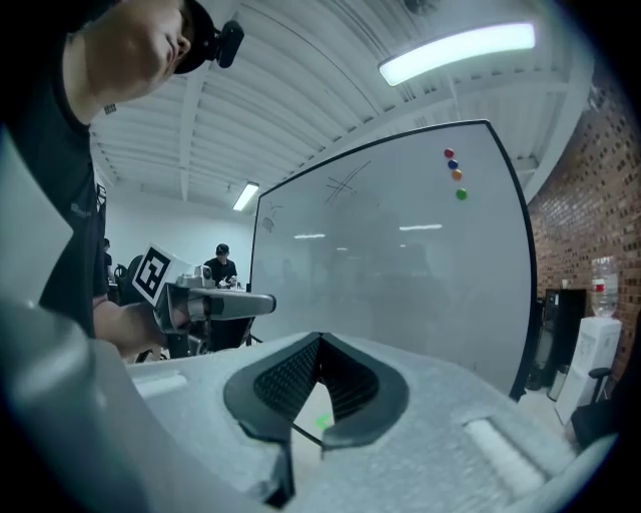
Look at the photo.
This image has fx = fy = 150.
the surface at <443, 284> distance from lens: 32.6cm
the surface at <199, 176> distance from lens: 228.4cm
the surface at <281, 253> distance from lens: 71.4cm
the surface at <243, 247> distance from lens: 365.8cm
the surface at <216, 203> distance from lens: 328.6cm
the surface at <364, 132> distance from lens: 142.5cm
